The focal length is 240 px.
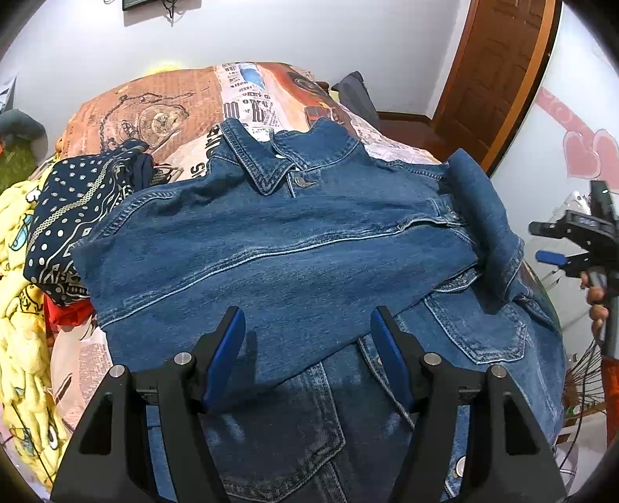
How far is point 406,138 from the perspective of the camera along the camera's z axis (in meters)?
1.567

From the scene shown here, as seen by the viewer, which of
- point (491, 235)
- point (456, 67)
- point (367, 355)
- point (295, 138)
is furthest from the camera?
point (456, 67)

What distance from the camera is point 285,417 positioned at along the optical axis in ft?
0.412

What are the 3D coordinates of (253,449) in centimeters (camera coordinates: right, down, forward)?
(-3.4, 12.1, 10.8)

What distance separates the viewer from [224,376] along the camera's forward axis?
0.080 meters

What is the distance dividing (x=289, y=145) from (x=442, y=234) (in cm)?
21.5

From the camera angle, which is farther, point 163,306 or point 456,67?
point 456,67

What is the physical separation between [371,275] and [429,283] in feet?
0.174

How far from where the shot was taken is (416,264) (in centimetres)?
19.1

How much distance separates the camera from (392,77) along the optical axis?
1.386 m

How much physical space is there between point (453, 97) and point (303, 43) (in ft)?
4.239

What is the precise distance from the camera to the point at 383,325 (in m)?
0.099

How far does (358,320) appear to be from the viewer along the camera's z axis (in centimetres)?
17.0

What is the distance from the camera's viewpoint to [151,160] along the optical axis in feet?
0.844

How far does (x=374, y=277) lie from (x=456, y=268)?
0.089 m

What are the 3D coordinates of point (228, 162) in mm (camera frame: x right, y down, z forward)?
(-88, -97, 242)

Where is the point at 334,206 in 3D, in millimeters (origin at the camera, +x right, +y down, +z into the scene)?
(25, -44, 235)

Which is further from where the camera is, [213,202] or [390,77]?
[390,77]

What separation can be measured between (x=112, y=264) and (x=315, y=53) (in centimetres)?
153.9

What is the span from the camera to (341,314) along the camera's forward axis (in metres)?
0.171

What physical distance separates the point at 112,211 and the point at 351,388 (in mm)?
267

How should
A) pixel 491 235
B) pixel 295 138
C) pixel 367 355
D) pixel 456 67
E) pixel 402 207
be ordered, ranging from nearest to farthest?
pixel 367 355 < pixel 491 235 < pixel 402 207 < pixel 295 138 < pixel 456 67

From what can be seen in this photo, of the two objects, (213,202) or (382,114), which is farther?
(382,114)
